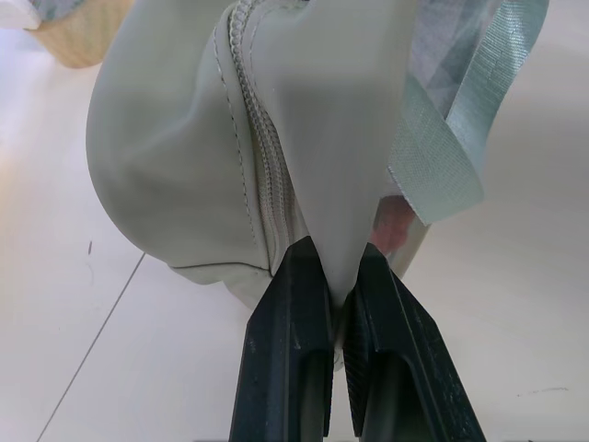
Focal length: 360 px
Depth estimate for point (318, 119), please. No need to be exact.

6 cm

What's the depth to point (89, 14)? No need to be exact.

33 cm

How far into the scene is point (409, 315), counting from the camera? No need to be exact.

6 cm

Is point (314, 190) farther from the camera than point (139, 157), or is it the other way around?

point (139, 157)

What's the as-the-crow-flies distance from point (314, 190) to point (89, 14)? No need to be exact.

38 cm

